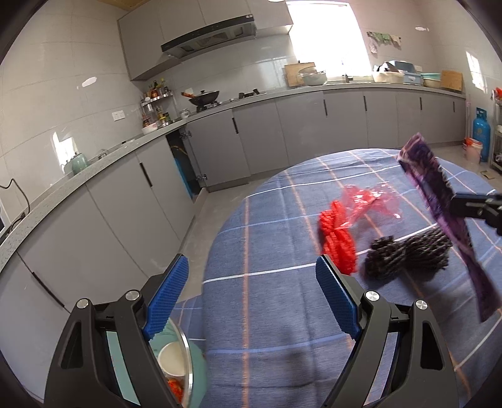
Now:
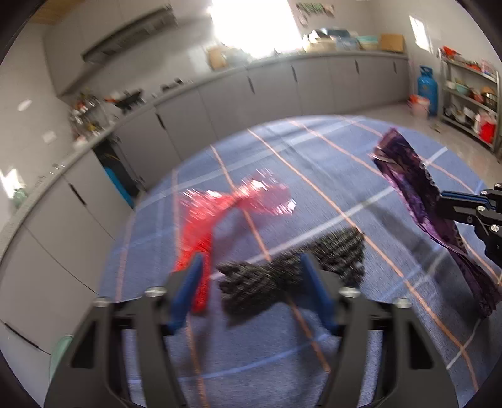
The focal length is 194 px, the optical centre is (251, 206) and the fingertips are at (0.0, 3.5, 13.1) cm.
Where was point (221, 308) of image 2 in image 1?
[361, 275]
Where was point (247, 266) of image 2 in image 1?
[393, 242]
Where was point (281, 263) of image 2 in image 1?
[410, 242]
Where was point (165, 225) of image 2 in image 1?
[291, 213]
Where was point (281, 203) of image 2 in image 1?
[395, 209]
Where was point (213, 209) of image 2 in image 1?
[366, 201]
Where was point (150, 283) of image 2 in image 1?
[287, 257]
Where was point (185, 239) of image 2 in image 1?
[341, 220]
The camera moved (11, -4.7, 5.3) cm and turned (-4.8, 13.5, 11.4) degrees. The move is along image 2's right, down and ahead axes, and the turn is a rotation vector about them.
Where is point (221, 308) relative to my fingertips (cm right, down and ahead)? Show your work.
Match in image 1: (361, 275)
Lens distortion: too large to triangulate
Depth ~ 14.8 cm
Right of the camera ~ -2.5 cm
Down from the camera ~ 8.8 cm
Offset = (right, down, depth) - fingertips = (-2.5, 8.8, 14.8) - (0.0, 3.5, 13.1) = (-2.5, 5.3, 1.7) cm
Would closing now pinch that exact spot? no
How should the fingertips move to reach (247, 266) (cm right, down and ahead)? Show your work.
Match in image 1: (393, 242)
Lens distortion: too large to triangulate
Depth ~ 13.7 cm
Right of the camera ~ -0.3 cm
Down from the camera ~ 4.4 cm
Offset = (right, down, depth) - fingertips = (-0.3, 4.4, 13.7) - (0.0, 3.5, 13.1) = (-0.3, 0.9, 0.6) cm
Would closing now pinch that exact spot? maybe
